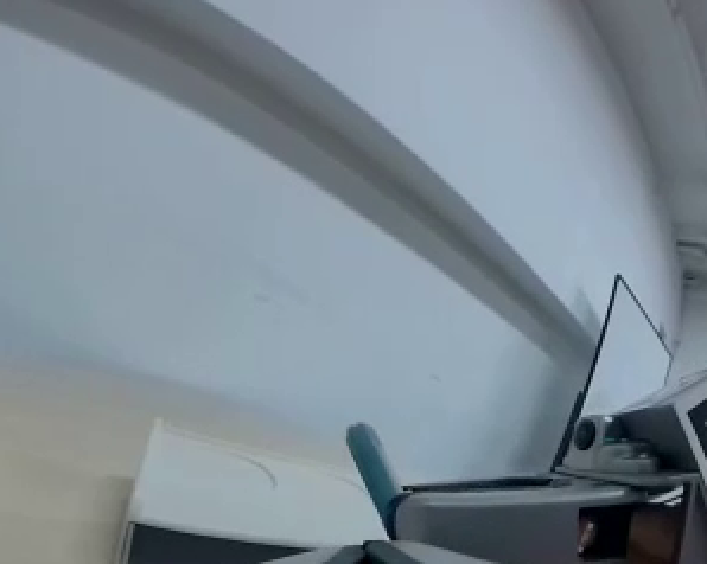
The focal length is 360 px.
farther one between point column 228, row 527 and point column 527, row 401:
point column 527, row 401
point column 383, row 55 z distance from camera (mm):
886
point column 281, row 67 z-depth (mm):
796
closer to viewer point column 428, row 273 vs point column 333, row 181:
point column 333, row 181
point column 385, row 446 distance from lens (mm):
1105
